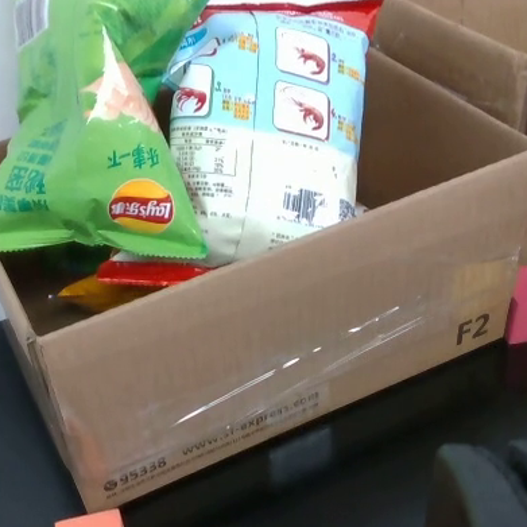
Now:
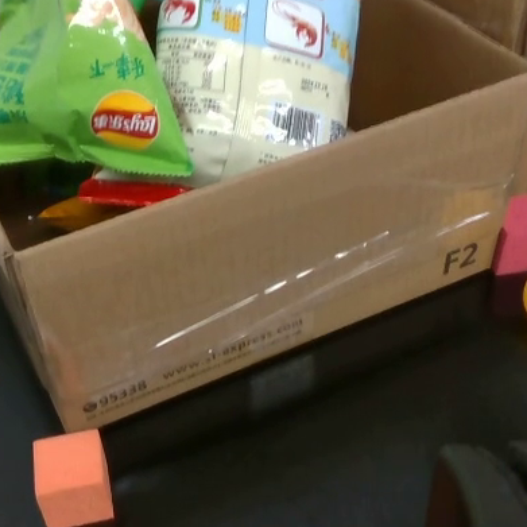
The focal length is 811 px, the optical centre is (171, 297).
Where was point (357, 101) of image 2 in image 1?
[365, 179]
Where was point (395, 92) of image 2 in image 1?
[402, 167]
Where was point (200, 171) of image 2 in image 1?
[214, 252]
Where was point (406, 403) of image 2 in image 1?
[426, 476]
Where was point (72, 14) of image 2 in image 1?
[89, 109]
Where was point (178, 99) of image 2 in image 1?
[192, 183]
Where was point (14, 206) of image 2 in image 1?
[34, 283]
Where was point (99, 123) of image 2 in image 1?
[116, 209]
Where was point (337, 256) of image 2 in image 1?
[351, 331]
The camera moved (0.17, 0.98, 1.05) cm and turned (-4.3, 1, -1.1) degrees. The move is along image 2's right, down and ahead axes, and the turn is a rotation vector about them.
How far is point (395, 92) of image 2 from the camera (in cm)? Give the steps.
Match in image 1: (402, 167)
Lens distortion: small
Without the rotation = (402, 167) rotated by (4.3, -1, 1.1) degrees = (393, 109)
Parallax in y = 109 − 92 = 17 px
Pixels from centre = 109 − 297 = -188 px
Depth = (focal length × move down − pixels from centre × move ahead) ÷ parallax = (811 × 0.98 − (-188) × 1.05) ÷ 17 = (794.78 − (-197.4)) ÷ 17 = 992.18 ÷ 17 = 58.4 cm
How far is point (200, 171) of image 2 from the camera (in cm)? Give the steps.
Match in image 1: (214, 252)
Lens distortion: small
Without the rotation = (214, 252) rotated by (4.3, -1, 1.1) degrees = (202, 191)
Parallax in y = 191 − 171 = 20 px
Pixels from centre = 191 − 297 = -106 px
Depth = (focal length × move down − pixels from centre × move ahead) ÷ parallax = (811 × 0.98 − (-106) × 1.05) ÷ 20 = (794.78 − (-111.3)) ÷ 20 = 906.08 ÷ 20 = 45.3 cm
